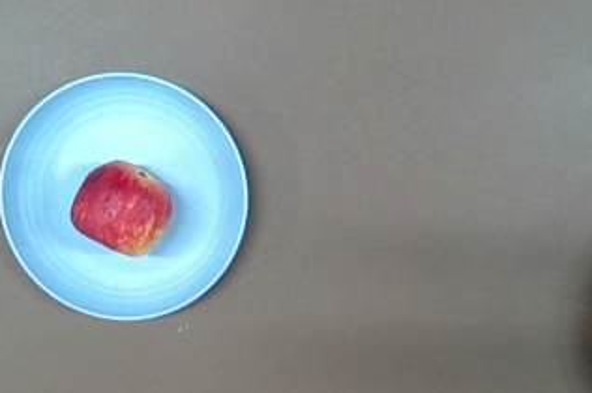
<question>Which one would leave more free room on a small plate if set down on it, the blue plate at [137, 118] or the apple?</question>
<answer>The apple.</answer>
<question>Photographed from the same distance, which would take up more pixels in the image, the apple or the blue plate at [137, 118]?</question>
<answer>The blue plate.</answer>
